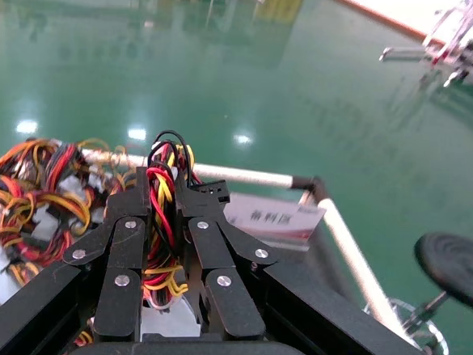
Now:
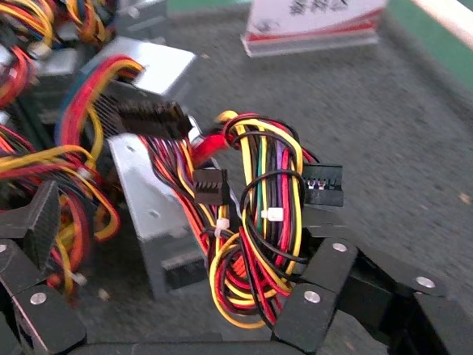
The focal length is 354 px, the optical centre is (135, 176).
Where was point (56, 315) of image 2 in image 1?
on the gripper
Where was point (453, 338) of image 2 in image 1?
on the gripper
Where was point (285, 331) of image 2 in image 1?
on the gripper
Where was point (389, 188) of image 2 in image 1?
out of view
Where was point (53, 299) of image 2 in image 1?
on the gripper
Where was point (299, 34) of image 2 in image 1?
[255, 231]
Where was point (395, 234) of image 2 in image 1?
out of view
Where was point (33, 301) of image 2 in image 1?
on the gripper
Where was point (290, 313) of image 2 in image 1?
on the gripper
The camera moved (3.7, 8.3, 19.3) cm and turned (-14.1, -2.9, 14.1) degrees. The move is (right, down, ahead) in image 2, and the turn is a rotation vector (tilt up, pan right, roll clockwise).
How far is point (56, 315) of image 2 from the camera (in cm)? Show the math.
Match in image 1: it moves with the camera, so can't triangulate
Estimated depth: about 7.9 cm
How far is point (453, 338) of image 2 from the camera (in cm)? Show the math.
Match in image 1: it moves with the camera, so can't triangulate
Estimated depth: about 7.7 cm
